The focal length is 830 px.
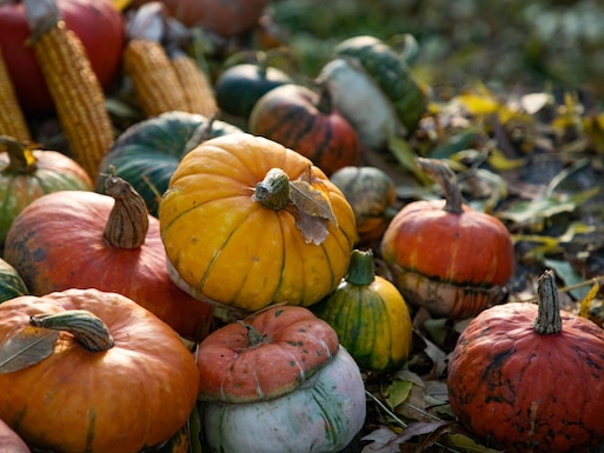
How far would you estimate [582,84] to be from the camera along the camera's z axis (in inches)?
307

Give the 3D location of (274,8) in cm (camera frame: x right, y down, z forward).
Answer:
(-28, -225, 853)

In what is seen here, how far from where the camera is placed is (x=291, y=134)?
3891 millimetres

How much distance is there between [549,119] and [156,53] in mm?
2576

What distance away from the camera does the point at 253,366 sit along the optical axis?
7.74ft

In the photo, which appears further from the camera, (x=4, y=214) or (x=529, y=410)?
(x=4, y=214)

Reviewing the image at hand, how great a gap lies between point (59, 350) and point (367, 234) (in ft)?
6.01

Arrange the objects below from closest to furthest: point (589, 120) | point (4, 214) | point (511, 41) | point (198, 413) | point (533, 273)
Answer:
point (198, 413) < point (4, 214) < point (533, 273) < point (589, 120) < point (511, 41)

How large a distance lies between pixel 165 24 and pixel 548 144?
7.88 ft

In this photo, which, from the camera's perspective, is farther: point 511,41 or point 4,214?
point 511,41

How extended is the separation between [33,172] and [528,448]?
2107 mm

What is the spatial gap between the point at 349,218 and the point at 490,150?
2.24 metres

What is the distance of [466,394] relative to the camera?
258 centimetres

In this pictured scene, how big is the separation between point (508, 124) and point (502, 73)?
119 inches

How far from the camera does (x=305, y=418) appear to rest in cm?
236

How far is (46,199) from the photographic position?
2.93 meters

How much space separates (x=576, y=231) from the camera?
3993 mm

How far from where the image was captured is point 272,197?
254cm

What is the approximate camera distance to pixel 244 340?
2533 mm

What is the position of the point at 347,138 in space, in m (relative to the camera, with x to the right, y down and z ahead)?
(0.22, -0.43, 3.99)

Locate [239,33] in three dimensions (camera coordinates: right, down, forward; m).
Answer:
(-0.44, -1.35, 5.76)

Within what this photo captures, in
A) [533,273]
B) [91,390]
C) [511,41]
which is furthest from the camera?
[511,41]

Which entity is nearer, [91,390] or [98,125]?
[91,390]
